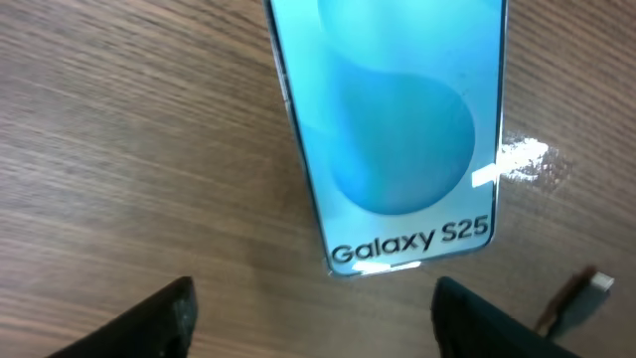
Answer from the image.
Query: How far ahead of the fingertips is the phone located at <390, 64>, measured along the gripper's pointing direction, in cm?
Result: 3.2
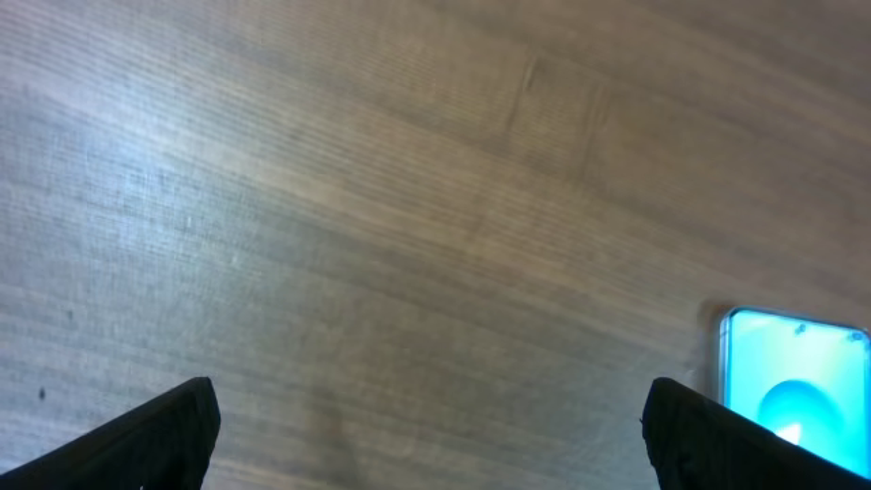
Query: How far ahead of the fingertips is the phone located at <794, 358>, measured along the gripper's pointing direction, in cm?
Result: 7.0
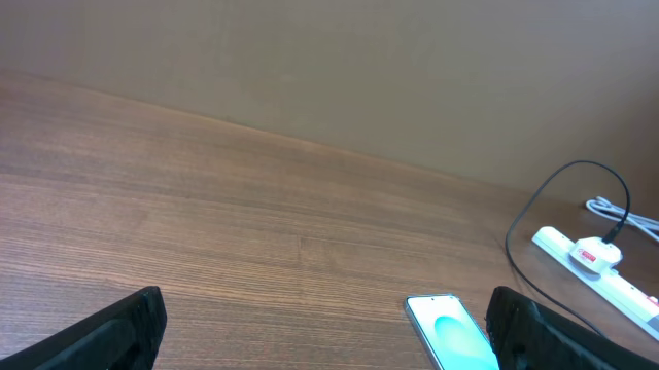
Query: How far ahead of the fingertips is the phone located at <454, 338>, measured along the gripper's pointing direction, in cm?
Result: 14.9
